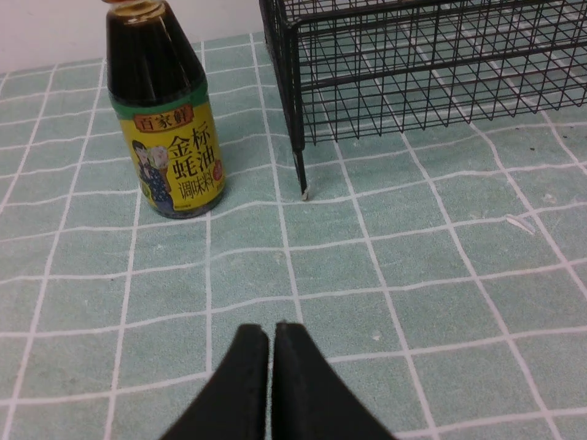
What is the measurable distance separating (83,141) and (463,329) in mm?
289

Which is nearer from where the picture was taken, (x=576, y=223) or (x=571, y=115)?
(x=576, y=223)

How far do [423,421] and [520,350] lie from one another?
2.37 inches

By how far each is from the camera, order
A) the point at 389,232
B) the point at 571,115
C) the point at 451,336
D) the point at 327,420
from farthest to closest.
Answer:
the point at 571,115
the point at 389,232
the point at 451,336
the point at 327,420

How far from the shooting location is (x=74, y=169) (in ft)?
1.227

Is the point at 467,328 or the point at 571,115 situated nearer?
the point at 467,328

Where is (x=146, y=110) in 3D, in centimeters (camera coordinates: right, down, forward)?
(-7.5, -5.7, 28.2)

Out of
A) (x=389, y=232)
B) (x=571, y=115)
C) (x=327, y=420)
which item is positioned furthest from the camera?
(x=571, y=115)

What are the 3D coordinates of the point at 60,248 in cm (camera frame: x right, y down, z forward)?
(-13.7, 1.7, 31.8)

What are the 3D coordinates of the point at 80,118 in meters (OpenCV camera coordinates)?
(-0.164, -0.078, 0.421)

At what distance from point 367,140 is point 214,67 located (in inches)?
6.47

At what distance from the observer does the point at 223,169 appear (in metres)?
0.346

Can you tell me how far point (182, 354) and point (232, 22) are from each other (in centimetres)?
34.5

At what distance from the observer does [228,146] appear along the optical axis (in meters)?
0.387

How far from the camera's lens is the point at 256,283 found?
0.963 ft

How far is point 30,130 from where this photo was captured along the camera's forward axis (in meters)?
0.413

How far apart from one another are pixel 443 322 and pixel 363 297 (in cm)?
4.0

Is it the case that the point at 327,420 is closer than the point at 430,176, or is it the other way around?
the point at 327,420

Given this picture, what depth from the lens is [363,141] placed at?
385 millimetres

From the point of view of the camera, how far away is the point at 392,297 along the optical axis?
0.284 meters

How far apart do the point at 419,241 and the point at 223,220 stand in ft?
0.371

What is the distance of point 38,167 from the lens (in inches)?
14.83

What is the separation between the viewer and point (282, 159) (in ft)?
1.227
